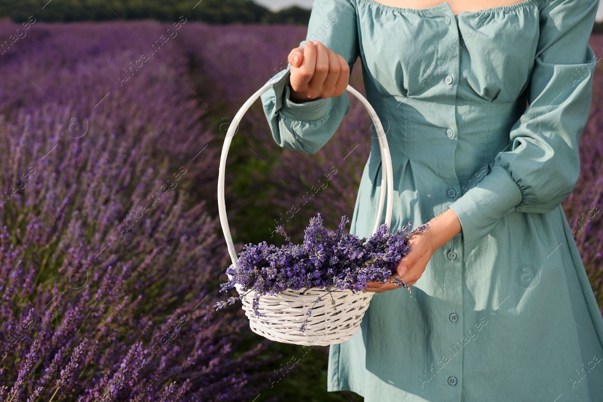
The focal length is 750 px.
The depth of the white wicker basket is 1.002 metres.
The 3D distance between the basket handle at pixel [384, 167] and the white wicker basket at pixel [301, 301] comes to 0.235 metres.
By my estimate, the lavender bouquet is 1.006 metres from the camera.
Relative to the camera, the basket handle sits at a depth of 1.090 metres.
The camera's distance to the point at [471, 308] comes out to 1.071 metres.
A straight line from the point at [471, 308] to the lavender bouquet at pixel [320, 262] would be 0.237 metres long.
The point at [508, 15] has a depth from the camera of 1.055 metres.
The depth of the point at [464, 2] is 1.093 metres.
